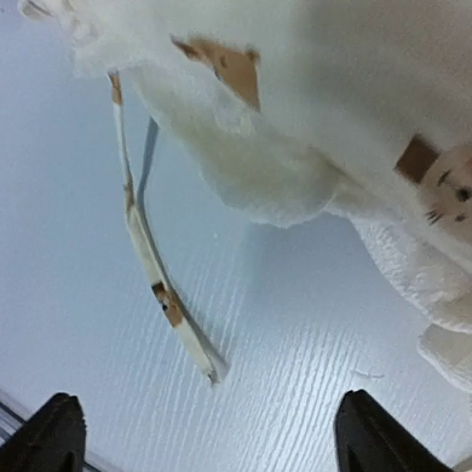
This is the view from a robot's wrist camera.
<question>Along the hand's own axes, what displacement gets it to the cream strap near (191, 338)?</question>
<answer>0.012 meters to the left / 0.092 meters down / 0.120 meters forward</answer>
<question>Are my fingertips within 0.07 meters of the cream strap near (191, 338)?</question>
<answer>no</answer>
